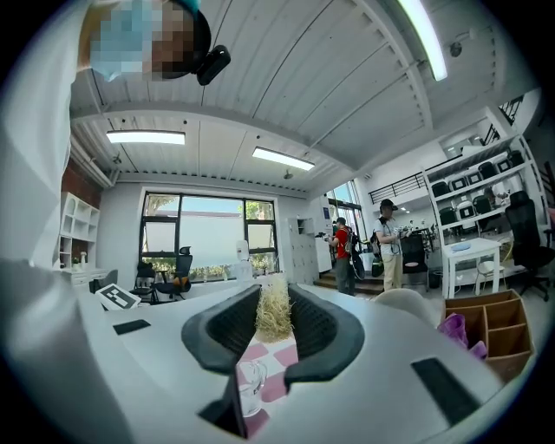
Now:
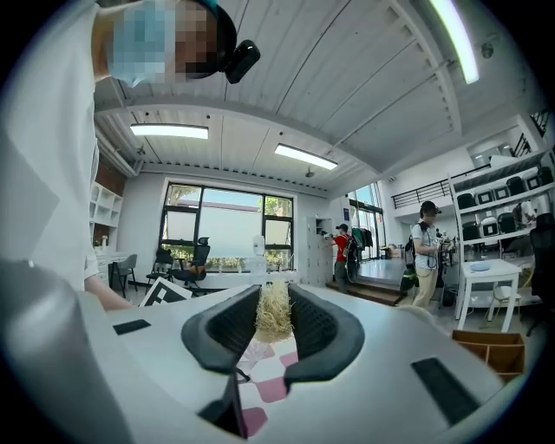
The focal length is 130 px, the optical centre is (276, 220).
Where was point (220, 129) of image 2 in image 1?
[197, 134]
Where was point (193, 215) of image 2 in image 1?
[173, 225]
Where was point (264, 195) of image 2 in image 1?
[244, 200]
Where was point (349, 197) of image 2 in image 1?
[327, 196]
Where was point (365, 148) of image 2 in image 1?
[340, 148]
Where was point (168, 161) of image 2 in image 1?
[145, 170]
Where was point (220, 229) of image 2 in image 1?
[202, 237]
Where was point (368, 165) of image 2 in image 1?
[344, 164]
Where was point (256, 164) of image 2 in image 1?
[234, 168]
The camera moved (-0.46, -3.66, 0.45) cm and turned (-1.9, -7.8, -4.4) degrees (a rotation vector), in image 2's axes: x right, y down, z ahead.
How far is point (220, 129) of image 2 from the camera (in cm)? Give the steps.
In image 1: (197, 134)
Lens distortion: too large to triangulate
Estimated depth ~ 180.9 cm
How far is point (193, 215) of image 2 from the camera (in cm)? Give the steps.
In image 1: (173, 225)
Lens distortion: too large to triangulate
Estimated depth ~ 300.7 cm
